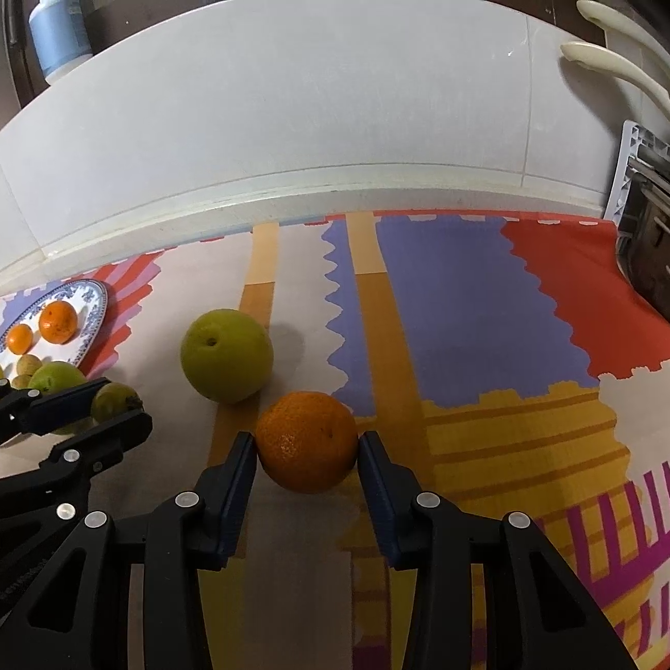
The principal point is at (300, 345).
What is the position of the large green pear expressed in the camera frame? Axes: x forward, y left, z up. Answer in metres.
0.146, 0.038, 0.000
